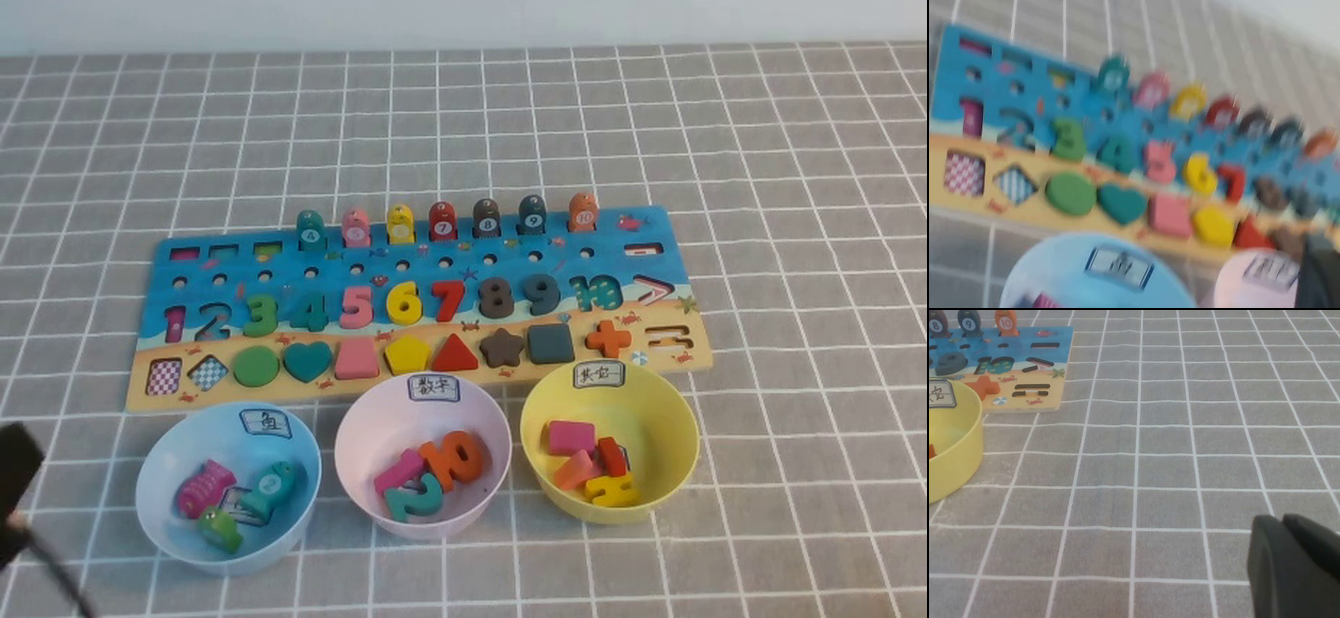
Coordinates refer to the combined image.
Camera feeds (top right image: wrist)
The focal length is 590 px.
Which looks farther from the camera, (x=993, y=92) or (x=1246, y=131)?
(x=1246, y=131)

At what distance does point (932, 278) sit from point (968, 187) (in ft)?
0.214

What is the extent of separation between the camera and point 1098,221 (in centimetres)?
39.1

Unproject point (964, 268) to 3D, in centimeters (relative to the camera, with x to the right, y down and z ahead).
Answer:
(-9.4, 6.4, 32.6)

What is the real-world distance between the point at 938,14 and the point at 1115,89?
14.9 centimetres

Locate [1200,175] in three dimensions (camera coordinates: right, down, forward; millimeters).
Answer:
(53, 17, 469)

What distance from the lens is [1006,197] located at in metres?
0.367

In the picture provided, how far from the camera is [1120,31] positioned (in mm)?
579

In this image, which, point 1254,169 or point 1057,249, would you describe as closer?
point 1057,249

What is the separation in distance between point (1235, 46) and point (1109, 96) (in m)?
0.255

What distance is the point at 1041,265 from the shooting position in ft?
1.038

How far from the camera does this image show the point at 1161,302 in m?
0.338

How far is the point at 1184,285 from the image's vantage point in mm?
397

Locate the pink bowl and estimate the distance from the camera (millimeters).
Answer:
[1234,290], 399 millimeters

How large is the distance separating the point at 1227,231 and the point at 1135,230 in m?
0.080

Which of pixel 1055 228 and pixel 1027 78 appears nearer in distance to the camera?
pixel 1055 228

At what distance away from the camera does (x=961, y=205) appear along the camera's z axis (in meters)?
0.347

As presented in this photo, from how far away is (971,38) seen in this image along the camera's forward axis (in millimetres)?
452
